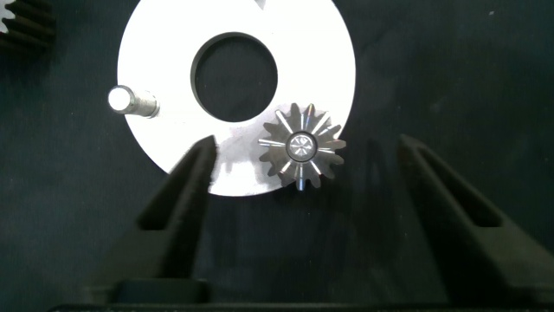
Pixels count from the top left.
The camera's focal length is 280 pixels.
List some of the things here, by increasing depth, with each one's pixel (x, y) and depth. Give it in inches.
small metal gear: [302, 147], 5.3 in
silver metal disc: [163, 42], 6.4 in

